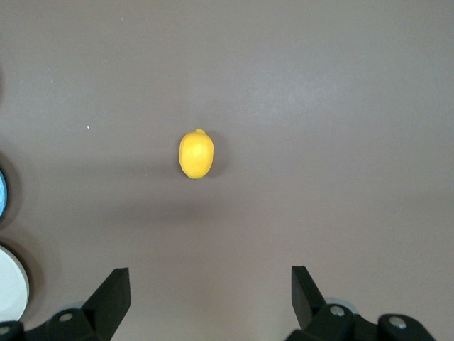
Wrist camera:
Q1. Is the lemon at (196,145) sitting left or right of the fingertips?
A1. Left.

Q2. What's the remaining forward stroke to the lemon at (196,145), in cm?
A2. 33.3 cm.

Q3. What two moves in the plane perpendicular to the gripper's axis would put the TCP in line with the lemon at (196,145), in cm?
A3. Left: 4.4 cm / up: 6.8 cm.

